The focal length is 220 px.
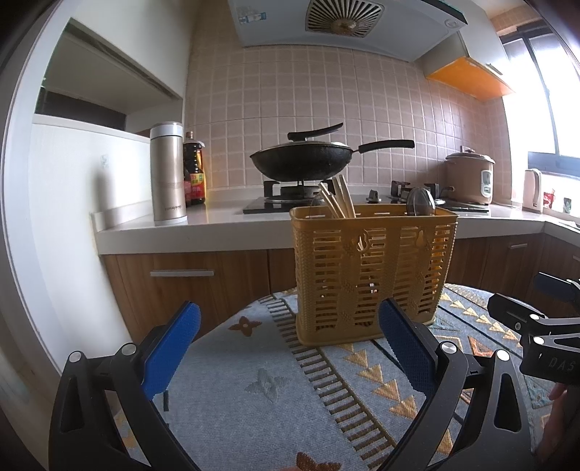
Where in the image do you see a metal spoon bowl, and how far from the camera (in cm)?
[421, 201], 24.2 cm

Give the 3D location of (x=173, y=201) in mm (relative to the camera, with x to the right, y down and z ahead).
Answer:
(-220, -73, 381)

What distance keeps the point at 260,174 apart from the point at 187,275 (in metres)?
0.64

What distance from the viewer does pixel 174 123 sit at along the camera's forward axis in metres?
0.35

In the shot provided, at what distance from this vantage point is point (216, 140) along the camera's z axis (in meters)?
0.87

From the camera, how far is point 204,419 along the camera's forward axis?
135 millimetres

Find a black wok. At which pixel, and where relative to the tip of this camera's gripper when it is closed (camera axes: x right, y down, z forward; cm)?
(301,159), offset (3.1, -24.0, 41.3)

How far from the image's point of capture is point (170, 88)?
65.2 centimetres

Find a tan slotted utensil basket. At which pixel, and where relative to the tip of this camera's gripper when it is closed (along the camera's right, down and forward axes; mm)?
(372, 272), offset (81, -3, 76)

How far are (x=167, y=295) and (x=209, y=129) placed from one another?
75.3 cm

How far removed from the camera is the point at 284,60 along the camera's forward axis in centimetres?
78.1

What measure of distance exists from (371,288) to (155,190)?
39.6cm

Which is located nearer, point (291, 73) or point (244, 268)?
point (244, 268)

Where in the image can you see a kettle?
[533,190]

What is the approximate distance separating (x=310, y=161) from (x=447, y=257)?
1.401 feet

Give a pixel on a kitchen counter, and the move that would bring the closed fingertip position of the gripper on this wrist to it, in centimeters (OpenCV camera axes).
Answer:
(218, 225), offset (-12.2, -6.1, 23.8)

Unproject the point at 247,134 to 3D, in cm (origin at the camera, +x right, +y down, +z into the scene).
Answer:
(-18.0, -45.2, 87.2)

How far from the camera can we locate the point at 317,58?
78.3 cm

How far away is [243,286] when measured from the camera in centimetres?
40.9

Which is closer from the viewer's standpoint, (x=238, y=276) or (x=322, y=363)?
(x=322, y=363)

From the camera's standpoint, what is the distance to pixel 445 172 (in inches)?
37.15

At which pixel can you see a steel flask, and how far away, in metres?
(169,174), 0.363 metres

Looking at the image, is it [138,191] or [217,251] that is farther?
[138,191]
